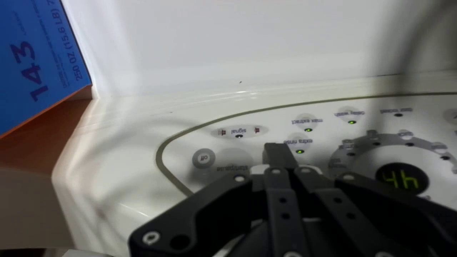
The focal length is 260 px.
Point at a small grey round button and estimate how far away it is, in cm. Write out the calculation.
Pixel: (204, 158)
Endpoints: (192, 158), (215, 158)
Span in pixels = 215 - 192 = 23 px
Real span ≈ 1.9 cm
Distance = focal length * real span / span in pixels = 260 * 1.9 / 23 = 21.5 cm
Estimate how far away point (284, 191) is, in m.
0.10
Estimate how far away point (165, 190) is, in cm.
19.5
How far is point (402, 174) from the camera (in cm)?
18.1
